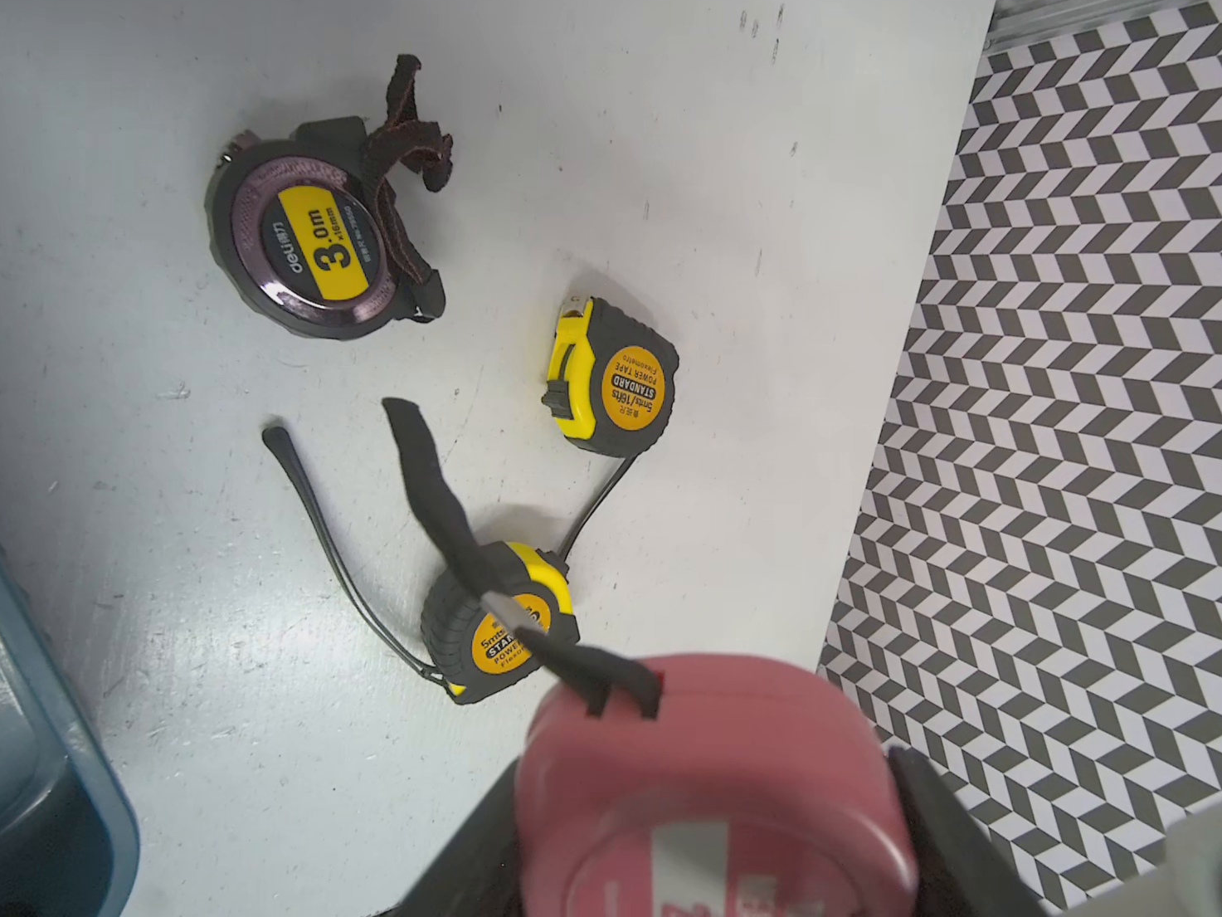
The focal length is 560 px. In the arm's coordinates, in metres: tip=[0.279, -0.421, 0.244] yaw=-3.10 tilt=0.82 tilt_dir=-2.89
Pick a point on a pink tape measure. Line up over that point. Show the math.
Pink tape measure: at (708, 783)
Where the gripper would land: (310, 452)
Offset right in the picture ≈ -0.014 m (measured parallel to the ground, though from here the point appears right of the landing spot)
Offset up in the picture ≈ 0.020 m (measured parallel to the ground, though from here the point appears below the landing spot)
Picture right, in the arm's axes = (cos(yaw), sin(yaw)) = (cos(-3.10), sin(-3.10)) = (-0.999, -0.042)
Picture up, in the arm's axes = (-sin(yaw), cos(yaw)) = (0.042, -0.999)
Move = offset right · picture right + offset up · picture up = -0.014 · (-0.999, -0.042) + 0.020 · (0.042, -0.999) = (0.015, -0.019) m
Target = tip + move = (0.279, -0.421) + (0.015, -0.019) = (0.294, -0.440) m
Distance to move = √(0.015² + (-0.019)²) = 0.024 m
Lined up to begin with (within 0.02 m)? 0.024 ≥ 0.02, so no
